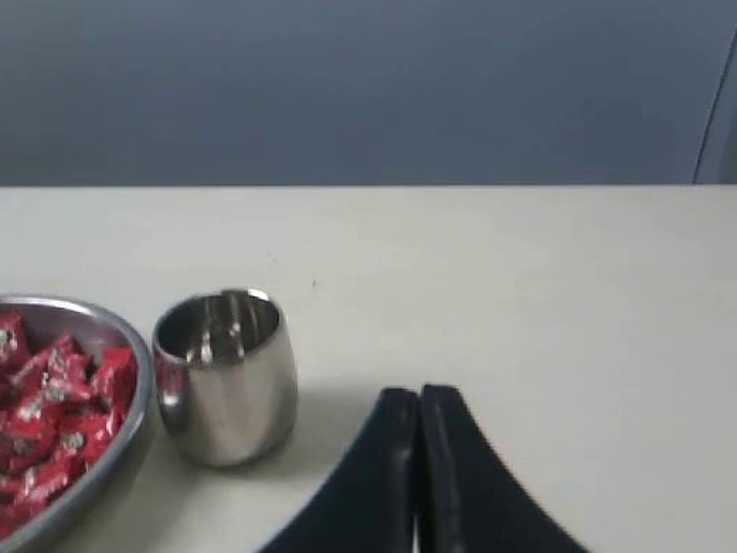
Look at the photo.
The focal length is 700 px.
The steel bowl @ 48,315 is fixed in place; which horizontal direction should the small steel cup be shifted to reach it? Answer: left
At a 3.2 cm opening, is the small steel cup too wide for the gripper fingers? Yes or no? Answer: yes
